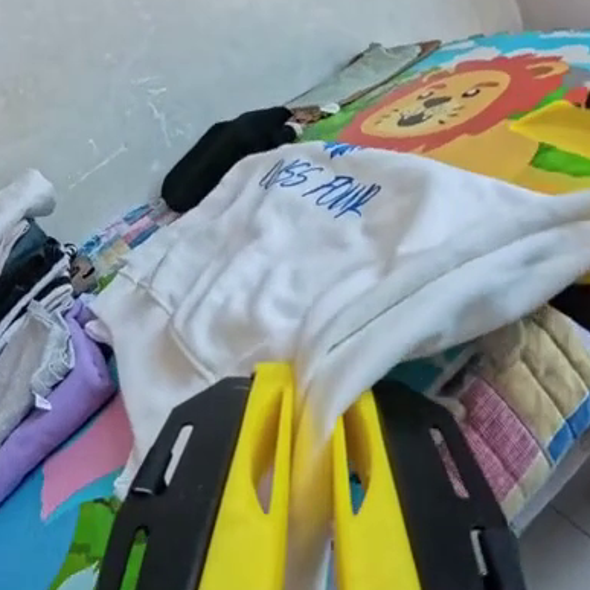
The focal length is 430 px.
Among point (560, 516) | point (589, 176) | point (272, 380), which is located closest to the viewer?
point (272, 380)

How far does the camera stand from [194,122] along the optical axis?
4.418ft

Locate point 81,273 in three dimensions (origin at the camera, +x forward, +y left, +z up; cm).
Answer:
(89.2, 47.1, 5.7)

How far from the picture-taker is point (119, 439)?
470 millimetres

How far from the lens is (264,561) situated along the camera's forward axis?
0.064 meters

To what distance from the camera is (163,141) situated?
1320 millimetres

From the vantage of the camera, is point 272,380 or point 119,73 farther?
point 119,73

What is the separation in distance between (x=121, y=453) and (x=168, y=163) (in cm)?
110.8

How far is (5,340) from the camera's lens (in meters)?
0.750

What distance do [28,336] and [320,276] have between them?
0.541m

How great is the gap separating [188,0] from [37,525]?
1422 mm

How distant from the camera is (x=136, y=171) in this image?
4.298 feet

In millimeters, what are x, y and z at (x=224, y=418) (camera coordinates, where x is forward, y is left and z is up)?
(97, 17, -28)

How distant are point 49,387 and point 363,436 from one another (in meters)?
0.557

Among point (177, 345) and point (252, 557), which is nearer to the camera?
point (252, 557)

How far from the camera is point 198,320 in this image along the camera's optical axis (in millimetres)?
440

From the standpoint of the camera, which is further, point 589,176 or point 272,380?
point 589,176

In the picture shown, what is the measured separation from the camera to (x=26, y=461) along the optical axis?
0.491 m

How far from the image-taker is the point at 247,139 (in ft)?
3.264

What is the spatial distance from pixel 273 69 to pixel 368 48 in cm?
36.1

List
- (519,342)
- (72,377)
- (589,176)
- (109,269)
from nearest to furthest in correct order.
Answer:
(519,342), (589,176), (72,377), (109,269)

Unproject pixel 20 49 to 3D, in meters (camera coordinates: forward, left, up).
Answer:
(1.010, 0.791, 0.732)

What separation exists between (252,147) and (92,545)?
0.887 m
